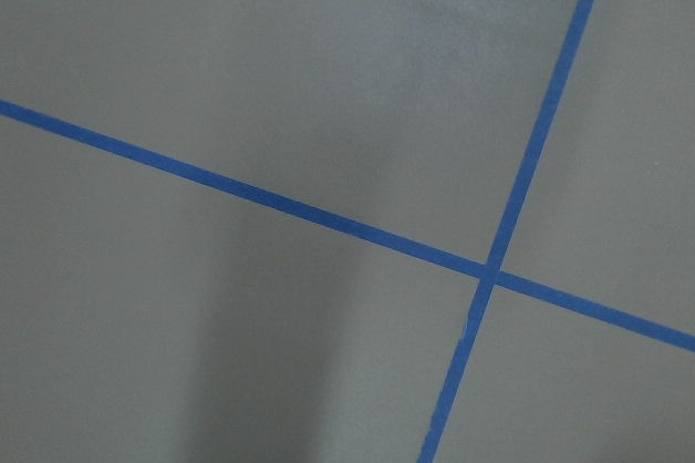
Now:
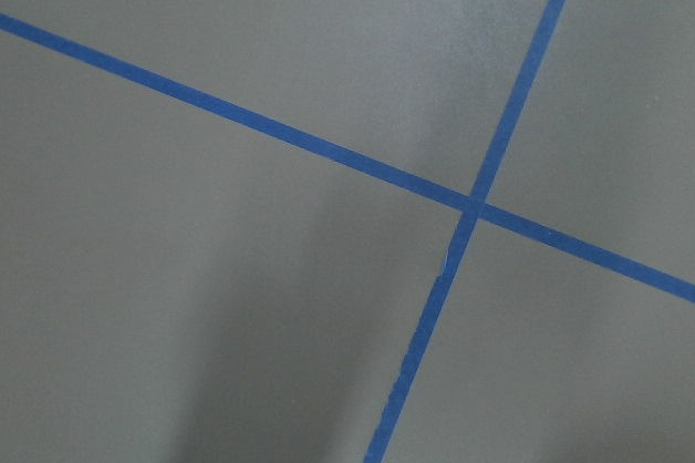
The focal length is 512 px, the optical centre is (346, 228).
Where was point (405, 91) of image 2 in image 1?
[420, 168]
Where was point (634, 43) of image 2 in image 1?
[635, 110]
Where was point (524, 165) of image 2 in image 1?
[534, 233]
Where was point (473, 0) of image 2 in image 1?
[480, 76]
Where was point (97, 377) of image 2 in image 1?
[159, 445]
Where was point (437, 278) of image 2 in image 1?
[459, 341]
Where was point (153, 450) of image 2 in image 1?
out of view
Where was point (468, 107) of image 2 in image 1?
[480, 181]
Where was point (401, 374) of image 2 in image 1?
[431, 429]
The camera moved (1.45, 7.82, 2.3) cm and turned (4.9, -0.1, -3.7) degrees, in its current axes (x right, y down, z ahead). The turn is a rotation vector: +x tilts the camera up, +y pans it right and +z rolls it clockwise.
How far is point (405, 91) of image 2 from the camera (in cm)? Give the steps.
Match in image 1: (420, 168)
Lens distortion: small
With the camera's turn undone = (420, 168) rotated by (-4.9, 0.1, 3.7) degrees = (423, 217)
Disparity in y = 217 - 91 = 126 px
Pixels from centre = 217 - 228 = -11 px
Depth = (focal length * move down - pixels from centre * move ahead) / disparity = (512 * 7.82 - (-11) * 2.3) / 126 = (4003.84 - (-25.3)) / 126 = 4029.14 / 126 = 32.0 cm
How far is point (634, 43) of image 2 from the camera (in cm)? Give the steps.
Match in image 1: (635, 110)
Lens distortion: small
With the camera's turn undone = (635, 110) rotated by (-4.9, 0.1, 3.7) degrees = (638, 174)
Disparity in y = 174 - 43 = 131 px
Pixels from centre = 174 - 228 = -54 px
Depth = (focal length * move down - pixels from centre * move ahead) / disparity = (512 * 7.82 - (-54) * 2.3) / 131 = (4003.84 - (-124.2)) / 131 = 4128.04 / 131 = 31.5 cm
